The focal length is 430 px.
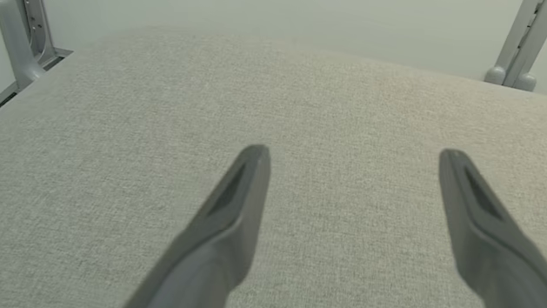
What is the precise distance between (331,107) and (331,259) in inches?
6.70

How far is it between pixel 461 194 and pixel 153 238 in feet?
0.760

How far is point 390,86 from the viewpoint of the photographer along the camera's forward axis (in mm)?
446

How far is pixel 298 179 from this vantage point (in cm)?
32.1

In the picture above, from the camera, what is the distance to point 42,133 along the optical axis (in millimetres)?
361

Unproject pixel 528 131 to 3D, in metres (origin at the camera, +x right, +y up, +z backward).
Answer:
(0.261, 0.023, -0.397)

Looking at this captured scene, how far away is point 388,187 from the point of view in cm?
32.0

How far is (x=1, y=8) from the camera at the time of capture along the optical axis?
0.803 meters

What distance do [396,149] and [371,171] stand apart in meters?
0.041

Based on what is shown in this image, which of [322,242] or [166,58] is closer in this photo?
[322,242]

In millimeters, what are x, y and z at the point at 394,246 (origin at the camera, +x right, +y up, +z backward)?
(82, -63, -280)

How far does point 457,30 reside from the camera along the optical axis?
2.592 ft

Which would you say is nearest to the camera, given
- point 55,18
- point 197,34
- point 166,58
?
point 166,58

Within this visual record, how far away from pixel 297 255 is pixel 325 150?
10.4cm

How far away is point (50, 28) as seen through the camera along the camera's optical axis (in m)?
0.995

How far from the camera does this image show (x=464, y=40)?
0.798 meters

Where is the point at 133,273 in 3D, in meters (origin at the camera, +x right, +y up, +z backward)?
(-0.080, -0.070, -0.264)

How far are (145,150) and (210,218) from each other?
271 mm

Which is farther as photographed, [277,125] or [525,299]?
[277,125]

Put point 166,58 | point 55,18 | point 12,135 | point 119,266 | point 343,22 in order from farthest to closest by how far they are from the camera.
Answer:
point 55,18 → point 343,22 → point 166,58 → point 12,135 → point 119,266

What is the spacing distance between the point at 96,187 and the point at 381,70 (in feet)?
1.061

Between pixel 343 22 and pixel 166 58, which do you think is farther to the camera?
pixel 343 22

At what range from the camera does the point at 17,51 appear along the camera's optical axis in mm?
866
